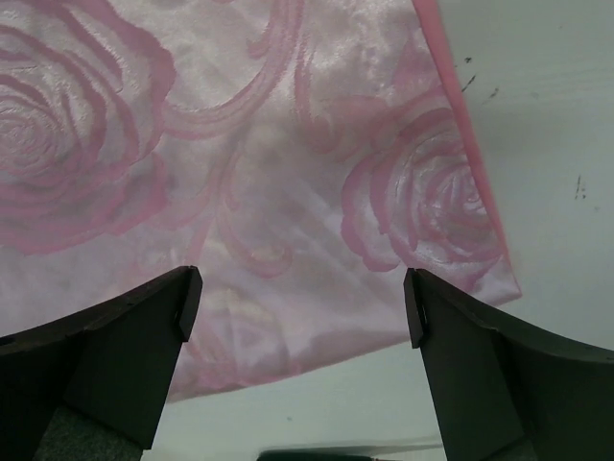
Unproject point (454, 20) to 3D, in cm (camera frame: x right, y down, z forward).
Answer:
(6.6, -9.8, 17.7)

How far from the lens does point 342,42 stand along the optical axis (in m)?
0.180

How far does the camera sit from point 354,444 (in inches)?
10.46

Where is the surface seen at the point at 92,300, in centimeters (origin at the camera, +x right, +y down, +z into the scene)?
(-12.9, 4.2, 21.5)

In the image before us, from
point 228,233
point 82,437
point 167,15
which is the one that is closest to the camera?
point 82,437

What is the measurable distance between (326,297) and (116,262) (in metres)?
0.122

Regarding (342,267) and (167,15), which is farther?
(342,267)

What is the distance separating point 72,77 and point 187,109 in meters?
0.058

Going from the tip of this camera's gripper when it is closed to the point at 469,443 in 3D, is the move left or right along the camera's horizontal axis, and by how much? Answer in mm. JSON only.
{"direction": "right", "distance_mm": 44}

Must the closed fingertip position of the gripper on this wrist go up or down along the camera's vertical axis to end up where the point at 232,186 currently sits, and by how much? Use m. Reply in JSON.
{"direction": "up", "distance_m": 0.041}

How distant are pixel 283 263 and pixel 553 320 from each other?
0.571ft

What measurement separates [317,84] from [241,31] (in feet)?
0.142

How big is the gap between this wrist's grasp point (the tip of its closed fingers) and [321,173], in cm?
7.1

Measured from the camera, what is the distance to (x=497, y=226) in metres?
0.207

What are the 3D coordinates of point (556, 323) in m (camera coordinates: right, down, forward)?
(0.153, 0.060, 0.236)

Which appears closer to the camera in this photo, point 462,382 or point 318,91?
point 462,382

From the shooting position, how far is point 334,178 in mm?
201

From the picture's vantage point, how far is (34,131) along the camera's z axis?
0.634 ft

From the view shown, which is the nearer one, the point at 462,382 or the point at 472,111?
the point at 462,382

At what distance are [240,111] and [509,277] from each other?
0.175m

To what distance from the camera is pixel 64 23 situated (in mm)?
176

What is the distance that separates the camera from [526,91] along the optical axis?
0.610 ft

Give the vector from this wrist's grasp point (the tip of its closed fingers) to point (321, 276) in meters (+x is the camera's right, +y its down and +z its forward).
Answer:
(0.010, 0.009, 0.070)

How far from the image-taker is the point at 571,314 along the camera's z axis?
22.9cm

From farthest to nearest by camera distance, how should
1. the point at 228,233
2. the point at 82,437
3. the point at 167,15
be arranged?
the point at 228,233 > the point at 167,15 > the point at 82,437

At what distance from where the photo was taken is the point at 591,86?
0.186 meters
